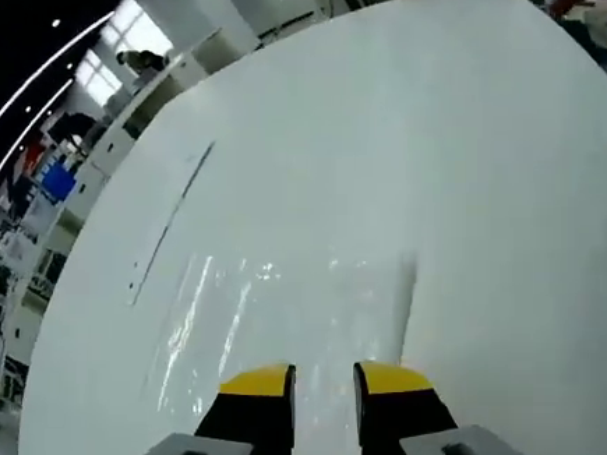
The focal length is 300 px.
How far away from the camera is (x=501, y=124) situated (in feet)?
0.67

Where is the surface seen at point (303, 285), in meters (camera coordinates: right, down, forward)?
(0.000, 0.044, 0.222)

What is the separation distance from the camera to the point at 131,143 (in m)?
2.10

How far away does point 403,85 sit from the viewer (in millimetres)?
300

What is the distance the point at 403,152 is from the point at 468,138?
0.06 m

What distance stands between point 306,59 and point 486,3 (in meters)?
0.37

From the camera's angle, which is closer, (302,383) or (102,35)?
(302,383)

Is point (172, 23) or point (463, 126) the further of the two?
point (172, 23)

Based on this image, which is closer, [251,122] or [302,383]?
[302,383]

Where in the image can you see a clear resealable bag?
(282,306)

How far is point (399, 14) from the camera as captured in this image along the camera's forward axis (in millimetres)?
446

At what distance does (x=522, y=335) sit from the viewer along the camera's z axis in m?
0.12

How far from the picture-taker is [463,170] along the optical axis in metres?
0.20

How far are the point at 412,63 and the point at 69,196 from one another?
2272 mm

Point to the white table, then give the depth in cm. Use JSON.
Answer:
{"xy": [491, 172], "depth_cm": 18.8}

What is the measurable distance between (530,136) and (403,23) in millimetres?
367

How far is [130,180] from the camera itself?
0.66m

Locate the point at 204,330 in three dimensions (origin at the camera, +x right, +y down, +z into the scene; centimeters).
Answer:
(-9.1, 9.3, 24.8)

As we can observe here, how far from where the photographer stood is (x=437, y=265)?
6.92 inches
